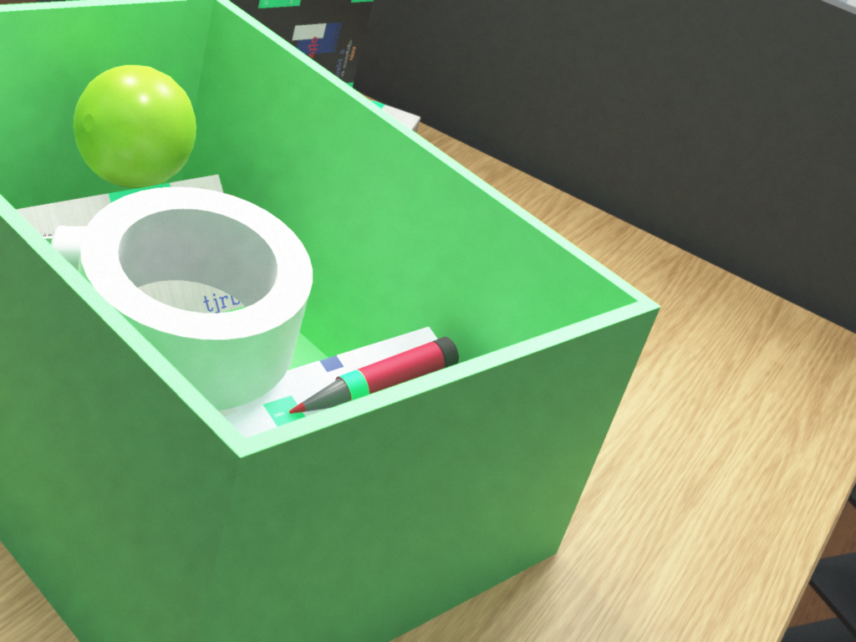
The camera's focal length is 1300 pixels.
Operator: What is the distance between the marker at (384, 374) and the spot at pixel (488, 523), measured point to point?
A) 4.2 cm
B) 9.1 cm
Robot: B)
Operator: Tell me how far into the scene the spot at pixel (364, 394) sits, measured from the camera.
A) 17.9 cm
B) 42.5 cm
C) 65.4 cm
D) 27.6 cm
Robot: C)
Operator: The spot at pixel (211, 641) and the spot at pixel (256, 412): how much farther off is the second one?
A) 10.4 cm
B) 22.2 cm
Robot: A)
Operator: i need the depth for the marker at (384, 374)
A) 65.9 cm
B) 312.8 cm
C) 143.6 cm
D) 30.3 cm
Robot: A)
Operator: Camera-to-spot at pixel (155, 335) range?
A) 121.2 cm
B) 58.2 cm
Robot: B)
